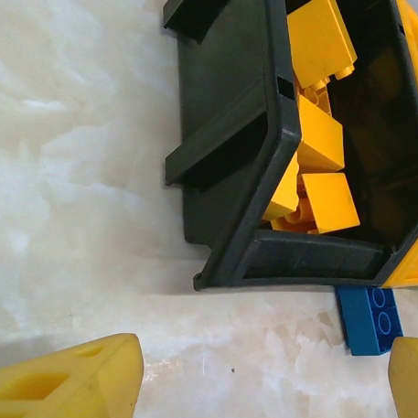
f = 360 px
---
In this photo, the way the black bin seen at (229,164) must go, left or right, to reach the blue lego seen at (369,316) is right.
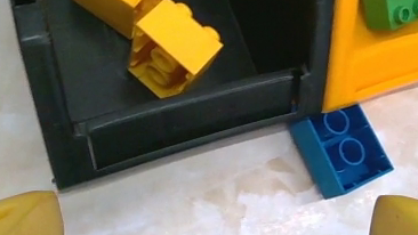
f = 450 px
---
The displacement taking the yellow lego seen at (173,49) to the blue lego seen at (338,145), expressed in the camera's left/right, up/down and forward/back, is 0.076 m right, 0.046 m down and 0.033 m forward.
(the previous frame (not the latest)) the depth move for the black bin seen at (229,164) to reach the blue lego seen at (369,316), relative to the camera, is farther
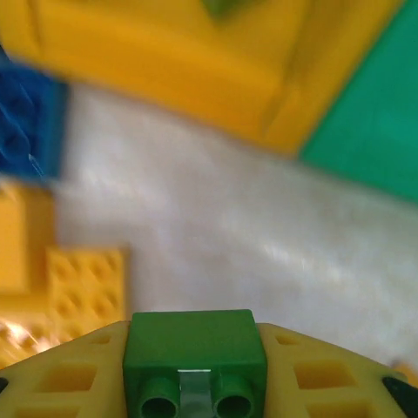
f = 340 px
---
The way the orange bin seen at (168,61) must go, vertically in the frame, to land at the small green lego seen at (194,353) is down.
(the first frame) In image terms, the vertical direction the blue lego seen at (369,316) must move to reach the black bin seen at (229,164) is up.
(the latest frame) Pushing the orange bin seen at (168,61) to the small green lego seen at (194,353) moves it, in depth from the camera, closer
